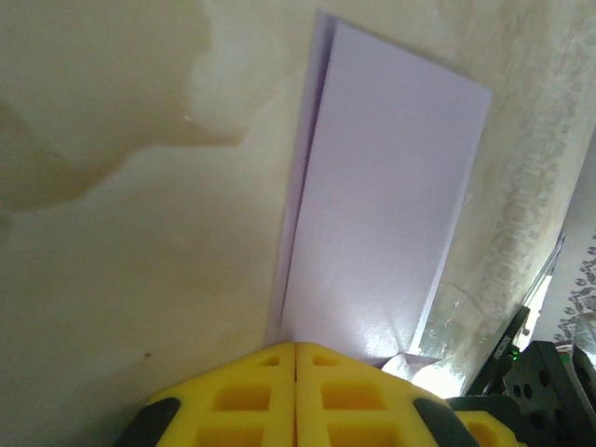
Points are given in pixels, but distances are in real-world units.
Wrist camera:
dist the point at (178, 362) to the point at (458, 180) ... 12.7 cm
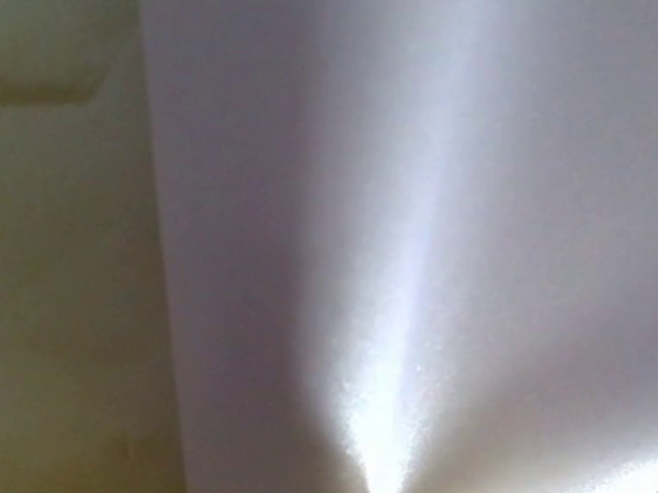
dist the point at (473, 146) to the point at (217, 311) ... 3.8 cm
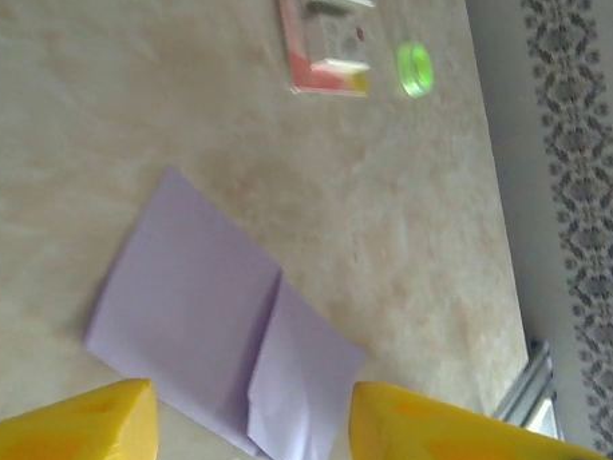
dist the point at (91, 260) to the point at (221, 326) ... 8.3 cm
